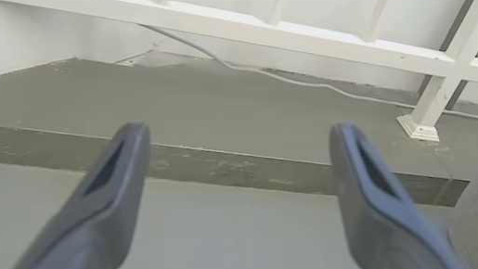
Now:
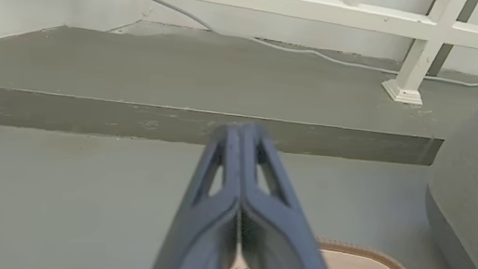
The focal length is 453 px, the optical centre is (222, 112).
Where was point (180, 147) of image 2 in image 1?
[190, 186]
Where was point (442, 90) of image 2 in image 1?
[458, 125]
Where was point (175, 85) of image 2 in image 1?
[186, 123]
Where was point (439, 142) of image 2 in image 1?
[459, 184]
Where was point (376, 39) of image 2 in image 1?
[391, 73]
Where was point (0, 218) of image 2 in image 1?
[4, 266]
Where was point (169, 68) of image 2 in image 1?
[180, 103]
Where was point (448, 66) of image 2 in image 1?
[463, 98]
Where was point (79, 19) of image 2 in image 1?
[89, 52]
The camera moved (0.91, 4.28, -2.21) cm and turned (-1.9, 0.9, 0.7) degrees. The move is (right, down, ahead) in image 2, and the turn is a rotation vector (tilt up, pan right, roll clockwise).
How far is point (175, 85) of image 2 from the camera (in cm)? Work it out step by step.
Same point in image 1: (186, 123)
Lens distortion: small
Corrected for the turn = (186, 123) rotated by (1.9, -0.9, -0.7) degrees = (179, 108)
Shift in y = 108 − 85 = 23 px
Pixels from centre = 108 − 112 = -4 px
Depth = (focal length × move down − pixels from centre × move ahead) ÷ shift = (453 × 4.28 − (-4) × (-2.21)) ÷ 23 = (1938.84 − 8.84) ÷ 23 = 1930 ÷ 23 = 83.9 cm
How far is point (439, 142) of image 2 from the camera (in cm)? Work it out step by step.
Same point in image 1: (459, 184)
Lens distortion: small
Corrected for the turn = (459, 184) rotated by (1.9, -0.9, -0.7) degrees = (450, 165)
Shift in y = 165 − 142 = 23 px
Pixels from centre = 165 − 112 = 53 px
Depth = (focal length × move down − pixels from centre × move ahead) ÷ shift = (453 × 4.28 − 53 × (-2.21)) ÷ 23 = (1938.84 − (-117.13)) ÷ 23 = 2055.97 ÷ 23 = 89.4 cm
